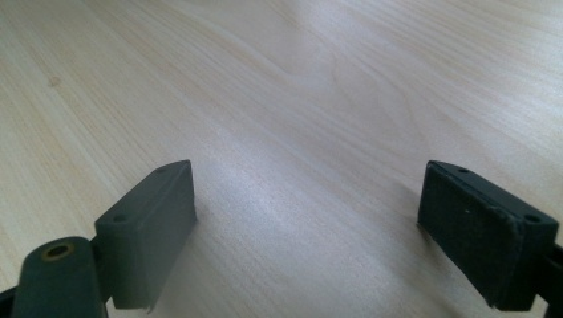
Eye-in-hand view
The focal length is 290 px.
1. How far back from the lens is point (217, 260) in inches?
4
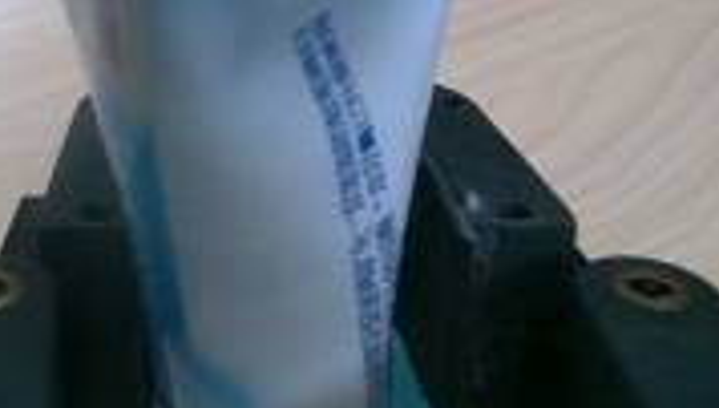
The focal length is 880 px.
2. How far back from the lens is point (450, 151) in inches?
4
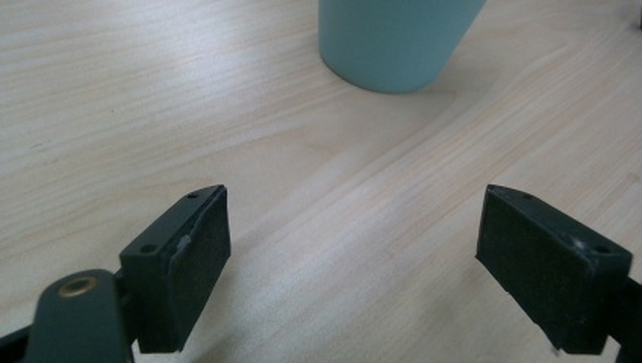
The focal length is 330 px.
3. How far back from the lens is point (417, 139) in inches?
6
